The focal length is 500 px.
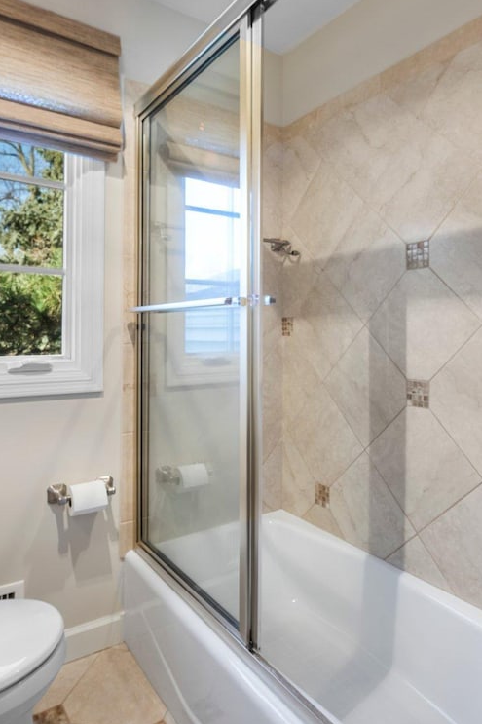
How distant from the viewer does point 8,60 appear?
1607 millimetres

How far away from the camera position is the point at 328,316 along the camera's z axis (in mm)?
2118

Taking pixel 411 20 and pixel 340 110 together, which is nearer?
pixel 411 20

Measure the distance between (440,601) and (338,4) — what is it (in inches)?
88.6

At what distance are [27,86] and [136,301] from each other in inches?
32.4

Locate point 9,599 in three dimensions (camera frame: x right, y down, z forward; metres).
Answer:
(-0.72, 0.73, 1.64)

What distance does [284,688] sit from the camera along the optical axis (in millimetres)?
1257

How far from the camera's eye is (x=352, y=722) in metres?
1.32

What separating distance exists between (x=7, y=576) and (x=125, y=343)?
0.89m

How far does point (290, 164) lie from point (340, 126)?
339 mm

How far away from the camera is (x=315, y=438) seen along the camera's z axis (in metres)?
2.21

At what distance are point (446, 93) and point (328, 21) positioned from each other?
804mm

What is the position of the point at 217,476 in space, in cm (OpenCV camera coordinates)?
(-7, 35, 158)

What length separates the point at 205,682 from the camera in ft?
4.79

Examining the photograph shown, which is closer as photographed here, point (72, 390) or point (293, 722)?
point (293, 722)

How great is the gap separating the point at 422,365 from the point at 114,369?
114 centimetres

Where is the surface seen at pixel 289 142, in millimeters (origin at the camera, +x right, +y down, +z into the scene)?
(233, -1051, 2299)

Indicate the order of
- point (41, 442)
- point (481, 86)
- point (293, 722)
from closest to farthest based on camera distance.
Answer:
1. point (293, 722)
2. point (481, 86)
3. point (41, 442)

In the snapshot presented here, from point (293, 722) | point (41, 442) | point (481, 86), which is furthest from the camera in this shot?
point (41, 442)

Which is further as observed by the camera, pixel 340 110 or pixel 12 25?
pixel 340 110

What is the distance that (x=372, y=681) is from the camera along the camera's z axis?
164 cm

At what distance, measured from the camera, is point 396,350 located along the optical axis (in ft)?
5.91

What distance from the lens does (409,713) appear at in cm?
152
